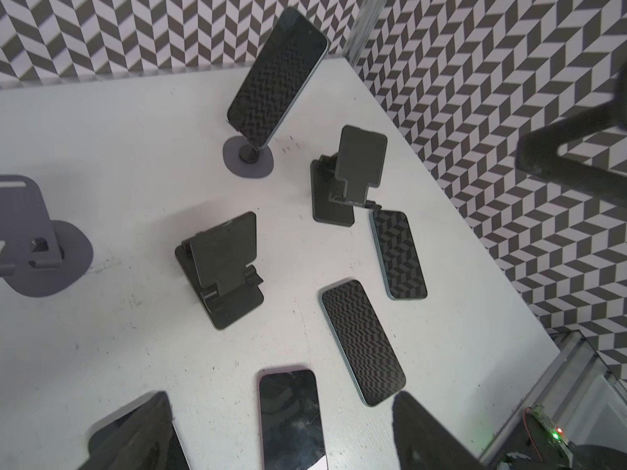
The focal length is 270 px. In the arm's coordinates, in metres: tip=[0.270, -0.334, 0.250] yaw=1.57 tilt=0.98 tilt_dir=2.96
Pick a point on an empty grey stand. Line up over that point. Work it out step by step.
Empty grey stand: at (0, 222)
Spot straight below the gripper: (218, 407)
Gap right in the image ≈ -0.209 m
Gap up in the image ≈ 0.137 m
Image right, in the arm's axes = (cos(yaw), sin(yaw)) = (cos(1.57), sin(1.57)) = (0.001, 1.000)
Image up, in the arm's axes = (-sin(yaw), cos(yaw)) = (-1.000, 0.001)
Move = gap right · image right + gap up · image up = -0.209 · (0.001, 1.000) + 0.137 · (-1.000, 0.001) = (-0.137, -0.209) m
New position = tip + move = (0.270, -0.334) + (-0.137, -0.209) = (0.133, -0.543) m
Distance to move = √((-0.137)² + (-0.209)²) = 0.250 m
Lined up to begin with (within 0.02 m)? 0.250 ≥ 0.02, so no
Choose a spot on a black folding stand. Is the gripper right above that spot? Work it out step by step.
Black folding stand: at (220, 264)
Spot straight below the gripper: (218, 407)
Gap right in the image ≈ -0.015 m
Gap up in the image ≈ 0.123 m
Image right, in the arm's axes = (cos(yaw), sin(yaw)) = (cos(1.57), sin(1.57)) = (0.001, 1.000)
Image up, in the arm's axes = (-sin(yaw), cos(yaw)) = (-1.000, 0.001)
Move = gap right · image right + gap up · image up = -0.015 · (0.001, 1.000) + 0.123 · (-1.000, 0.001) = (-0.123, -0.015) m
New position = tip + move = (0.270, -0.334) + (-0.123, -0.015) = (0.147, -0.349) m
Distance to move = √((-0.123)² + (-0.015)²) = 0.124 m
Lined up (within 0.02 m)? 0.124 ≥ 0.02, so no
